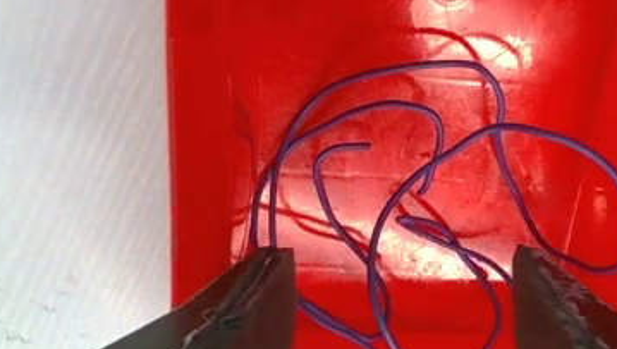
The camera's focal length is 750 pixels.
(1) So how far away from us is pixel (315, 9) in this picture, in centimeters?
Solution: 20.0 centimeters.
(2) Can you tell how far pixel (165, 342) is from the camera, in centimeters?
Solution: 9.6 centimeters.
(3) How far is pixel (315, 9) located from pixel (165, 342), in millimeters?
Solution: 125 millimeters.
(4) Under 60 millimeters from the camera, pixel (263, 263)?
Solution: No.
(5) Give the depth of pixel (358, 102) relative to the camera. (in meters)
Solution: 0.212 meters.
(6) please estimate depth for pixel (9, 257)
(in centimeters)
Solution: 24.3 centimeters.
